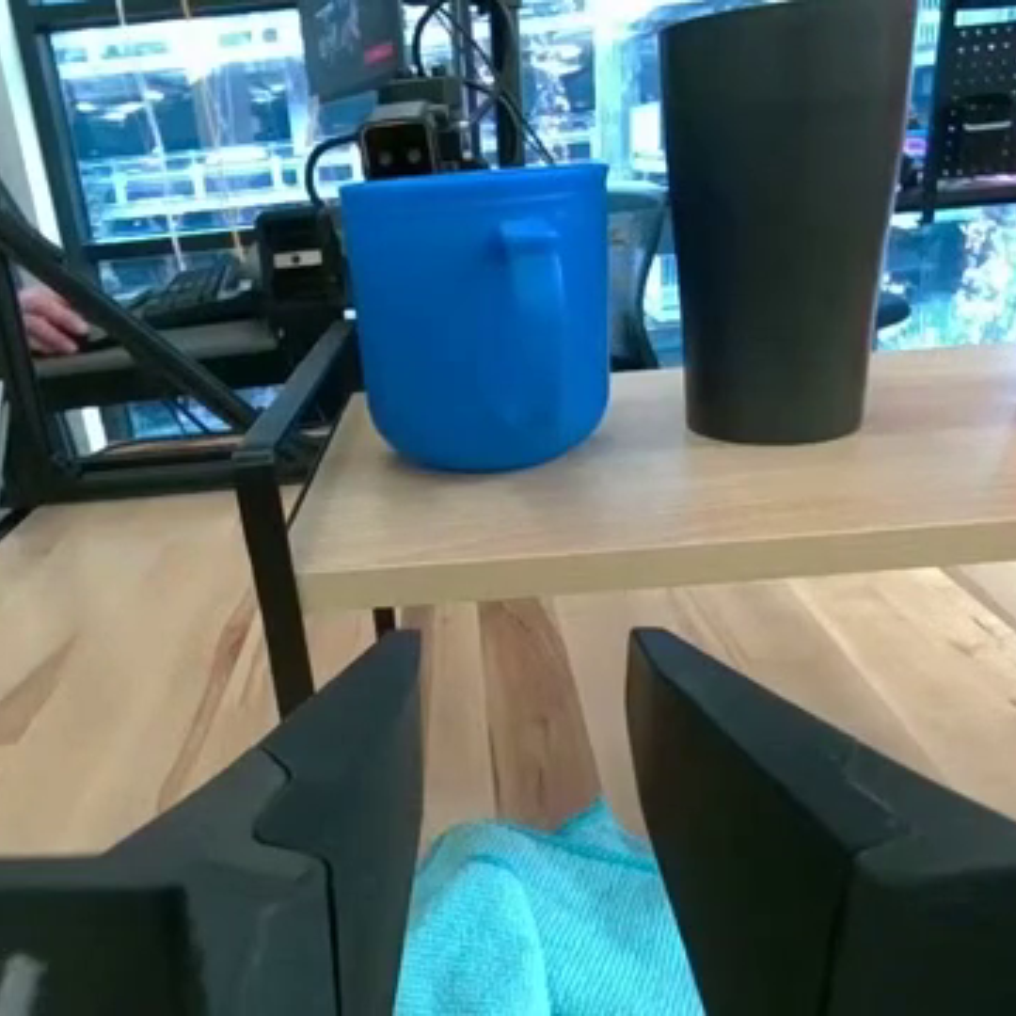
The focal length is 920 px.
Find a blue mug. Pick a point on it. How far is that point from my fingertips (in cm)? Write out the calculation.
Where the fingertips would meet: at (538, 666), depth ≈ 10.9 cm
Blue mug: at (472, 244), depth ≈ 25.8 cm
Ahead = object depth - fingertip depth = 25.8 - 10.9 = 14.9 cm
Right of the fingertips ≈ -0.4 cm
Down from the fingertips ≈ -9.3 cm
Straight-line distance = √(ahead² + right² + down²) = √(14.9² + (-0.4)² + (-9.3)²) = 17.6 cm
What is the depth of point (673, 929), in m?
0.279
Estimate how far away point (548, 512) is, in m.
0.264
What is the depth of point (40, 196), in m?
3.607
